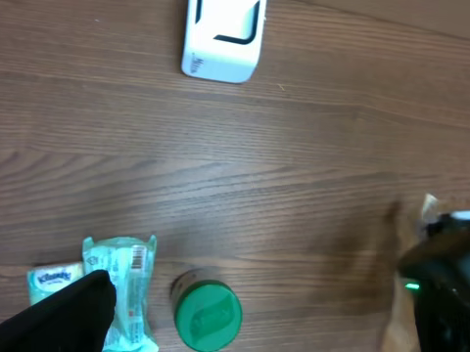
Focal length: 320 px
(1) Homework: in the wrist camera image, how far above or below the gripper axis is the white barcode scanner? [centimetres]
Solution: 7 cm up
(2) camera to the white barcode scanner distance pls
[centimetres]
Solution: Around 36 cm
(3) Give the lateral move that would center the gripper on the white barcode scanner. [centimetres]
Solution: 3 cm to the left
